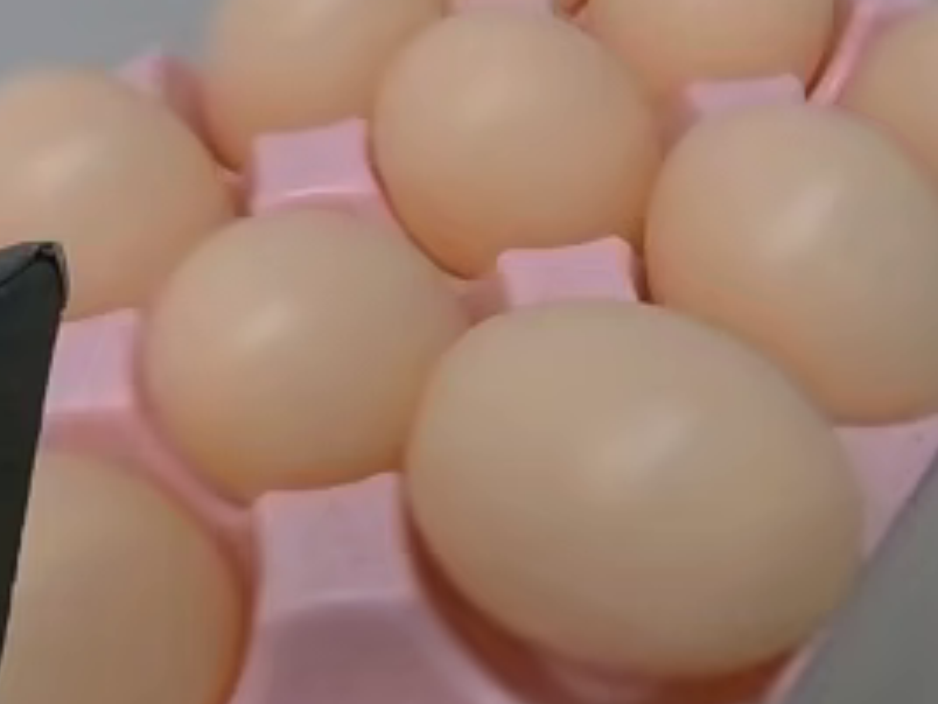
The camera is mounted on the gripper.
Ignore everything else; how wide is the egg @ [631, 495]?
48 millimetres

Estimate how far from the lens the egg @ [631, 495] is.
136 millimetres

